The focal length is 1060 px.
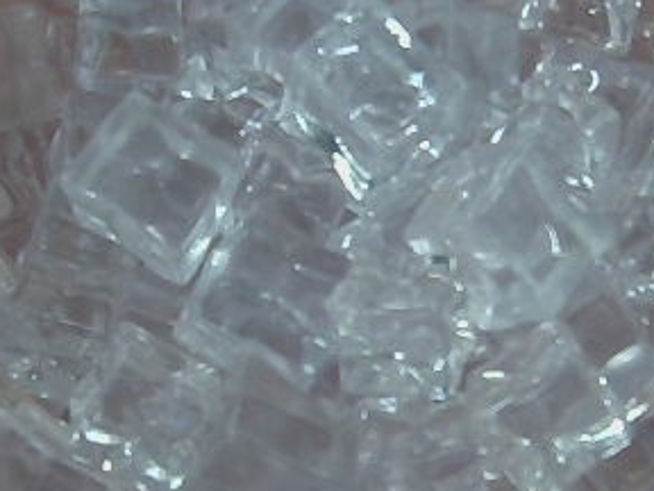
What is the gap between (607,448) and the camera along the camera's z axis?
6.74 inches

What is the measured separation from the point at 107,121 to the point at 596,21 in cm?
10.0

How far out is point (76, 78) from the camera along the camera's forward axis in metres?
0.218

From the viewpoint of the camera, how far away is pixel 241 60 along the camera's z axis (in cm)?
21.6

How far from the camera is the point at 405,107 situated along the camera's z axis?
0.208 metres

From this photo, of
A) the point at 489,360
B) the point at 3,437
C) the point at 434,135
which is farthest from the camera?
the point at 434,135

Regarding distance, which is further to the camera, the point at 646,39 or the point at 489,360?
the point at 646,39

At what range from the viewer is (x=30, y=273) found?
19.2 cm

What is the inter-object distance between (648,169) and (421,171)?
0.043 m

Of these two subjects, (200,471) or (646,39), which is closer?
(200,471)

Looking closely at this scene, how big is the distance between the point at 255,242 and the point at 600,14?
3.39 inches

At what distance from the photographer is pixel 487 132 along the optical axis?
0.209 metres

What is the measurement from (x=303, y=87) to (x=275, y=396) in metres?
0.065

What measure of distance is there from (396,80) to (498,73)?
2.1cm

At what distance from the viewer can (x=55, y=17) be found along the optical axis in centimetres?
22.6

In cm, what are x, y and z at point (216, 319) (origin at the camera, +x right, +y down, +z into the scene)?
(-1.9, 1.3, 18.7)

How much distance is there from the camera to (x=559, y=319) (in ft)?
0.604

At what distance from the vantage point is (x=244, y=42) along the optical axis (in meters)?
0.215

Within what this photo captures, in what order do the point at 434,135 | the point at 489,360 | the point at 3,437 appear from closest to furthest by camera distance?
the point at 3,437 < the point at 489,360 < the point at 434,135

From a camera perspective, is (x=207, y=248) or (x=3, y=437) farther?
(x=207, y=248)

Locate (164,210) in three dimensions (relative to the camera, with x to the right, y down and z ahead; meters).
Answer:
(-0.030, -0.006, 0.198)

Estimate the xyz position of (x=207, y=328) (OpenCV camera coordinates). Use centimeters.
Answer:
(-2.1, 1.5, 18.5)
